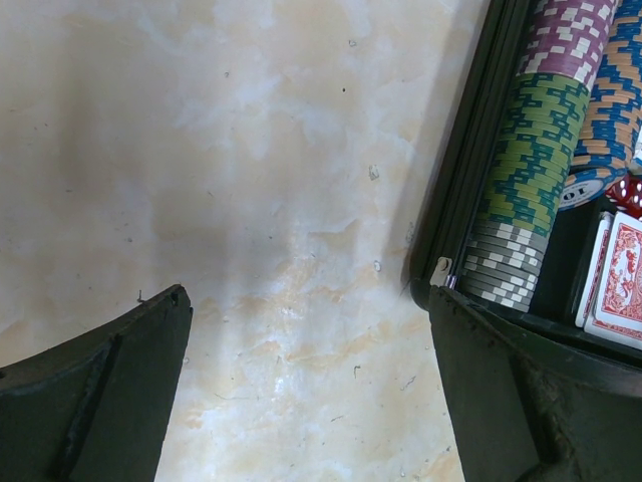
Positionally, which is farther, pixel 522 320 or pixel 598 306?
pixel 598 306

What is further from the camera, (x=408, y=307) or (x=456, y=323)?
(x=408, y=307)

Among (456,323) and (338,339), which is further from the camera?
(338,339)

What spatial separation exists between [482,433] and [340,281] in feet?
0.38

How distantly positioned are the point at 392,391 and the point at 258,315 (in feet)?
0.29

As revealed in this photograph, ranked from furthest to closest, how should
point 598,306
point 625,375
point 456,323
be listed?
point 598,306
point 456,323
point 625,375

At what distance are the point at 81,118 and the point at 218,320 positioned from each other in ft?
0.32

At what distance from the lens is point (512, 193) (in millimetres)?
202

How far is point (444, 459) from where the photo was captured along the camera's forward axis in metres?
0.25

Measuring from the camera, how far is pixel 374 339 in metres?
0.23

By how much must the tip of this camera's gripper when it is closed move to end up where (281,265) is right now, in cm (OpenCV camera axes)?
(-1.4, -0.8, 5.2)

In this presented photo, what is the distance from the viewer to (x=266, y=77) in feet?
0.63

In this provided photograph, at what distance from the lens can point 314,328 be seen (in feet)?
0.69

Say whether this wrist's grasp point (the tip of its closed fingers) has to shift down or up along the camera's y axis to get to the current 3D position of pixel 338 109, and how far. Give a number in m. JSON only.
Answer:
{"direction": "up", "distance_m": 0.082}

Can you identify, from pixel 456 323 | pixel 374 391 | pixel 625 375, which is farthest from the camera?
pixel 374 391

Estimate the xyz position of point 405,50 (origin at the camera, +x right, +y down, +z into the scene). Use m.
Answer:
(0.043, -0.096, 0.219)

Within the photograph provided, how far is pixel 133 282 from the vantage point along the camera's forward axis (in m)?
0.17

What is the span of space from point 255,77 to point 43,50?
81 millimetres

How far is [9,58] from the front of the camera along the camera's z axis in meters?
0.15

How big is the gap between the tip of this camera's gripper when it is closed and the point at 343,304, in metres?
0.07

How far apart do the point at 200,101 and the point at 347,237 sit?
0.09 metres

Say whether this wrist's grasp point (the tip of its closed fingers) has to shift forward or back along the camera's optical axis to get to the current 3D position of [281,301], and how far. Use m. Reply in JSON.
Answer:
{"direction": "forward", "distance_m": 0.054}

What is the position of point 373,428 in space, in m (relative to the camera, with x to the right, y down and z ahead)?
(0.028, 0.100, 0.231)

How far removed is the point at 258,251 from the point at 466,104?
0.432 ft

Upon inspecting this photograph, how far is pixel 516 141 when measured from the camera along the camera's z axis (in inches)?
8.10

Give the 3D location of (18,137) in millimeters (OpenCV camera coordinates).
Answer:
(-111, -38, 154)

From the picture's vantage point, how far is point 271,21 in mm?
189
